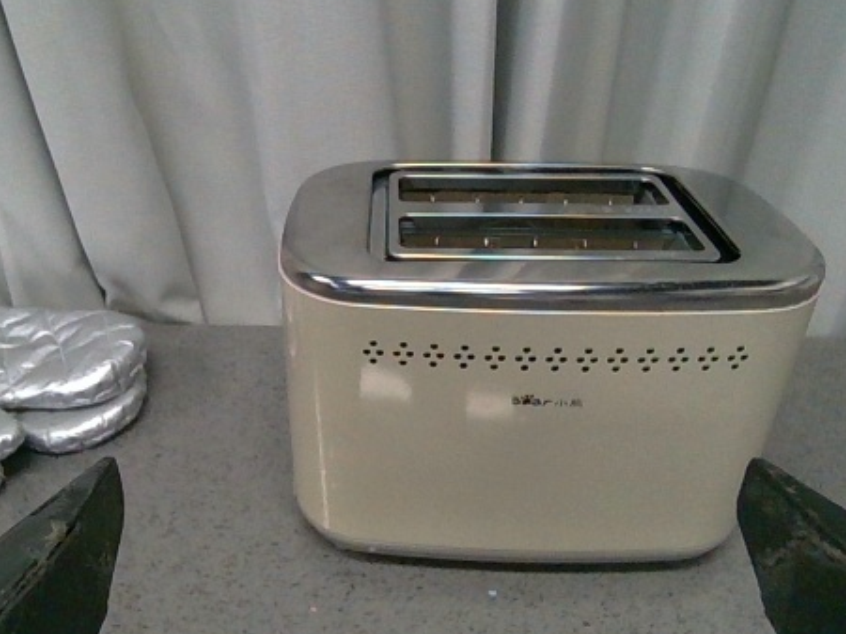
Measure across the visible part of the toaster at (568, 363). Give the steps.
Physical span ~ 23.1 cm
Endpoints: (287, 357), (791, 369)
Span in the image = sqrt((791 - 287)**2 + (369 - 357)**2) = 504 px
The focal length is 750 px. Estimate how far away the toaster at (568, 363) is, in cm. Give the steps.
Distance from the camera = focal length * physical span / span in the image = 750 * 23.1 / 504 = 34.4 cm
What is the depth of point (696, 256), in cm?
33.6
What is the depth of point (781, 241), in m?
0.345
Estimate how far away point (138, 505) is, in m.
0.450
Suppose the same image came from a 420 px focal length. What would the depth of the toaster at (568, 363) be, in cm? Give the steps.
Distance from the camera = focal length * physical span / span in the image = 420 * 23.1 / 504 = 19.2 cm
